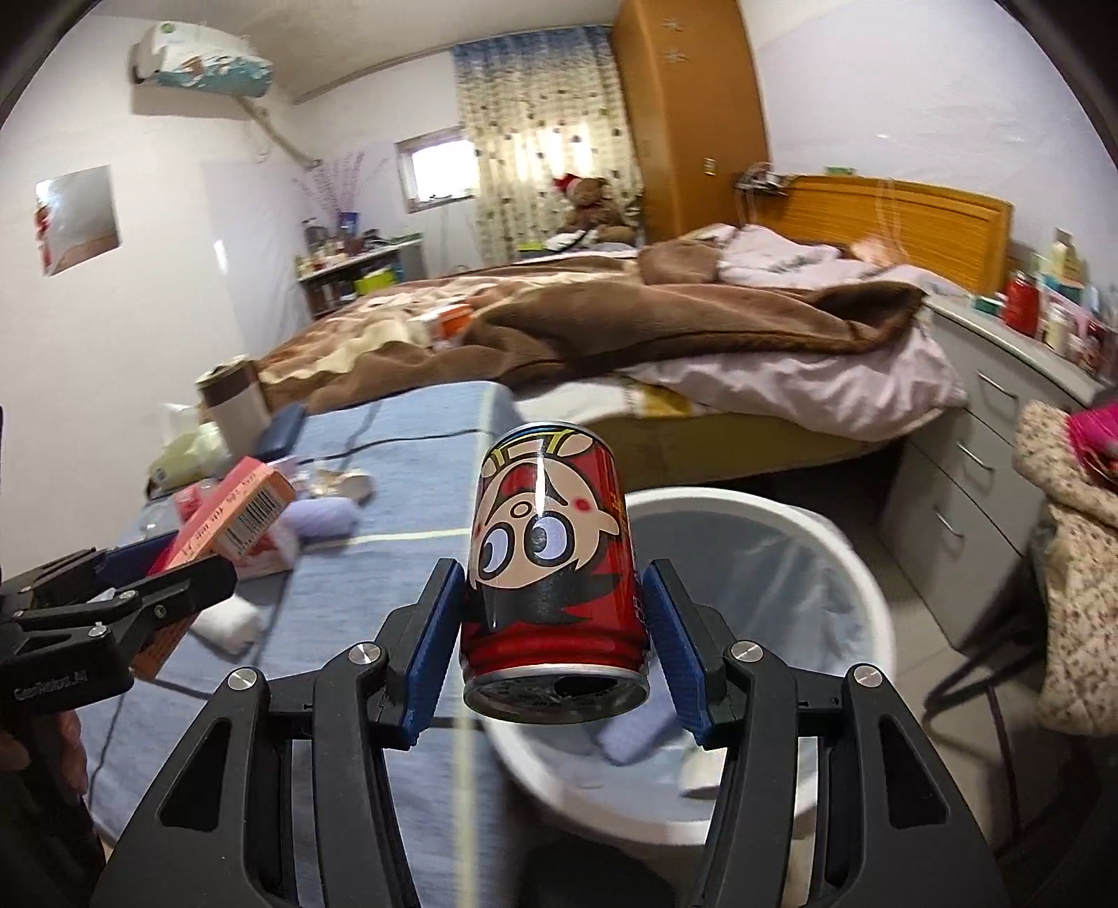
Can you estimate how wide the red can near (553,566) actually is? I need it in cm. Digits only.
4.3
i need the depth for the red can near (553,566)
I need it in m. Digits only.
0.100
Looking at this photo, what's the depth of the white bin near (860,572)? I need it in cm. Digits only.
20.7
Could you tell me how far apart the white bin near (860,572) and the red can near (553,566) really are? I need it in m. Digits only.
0.221
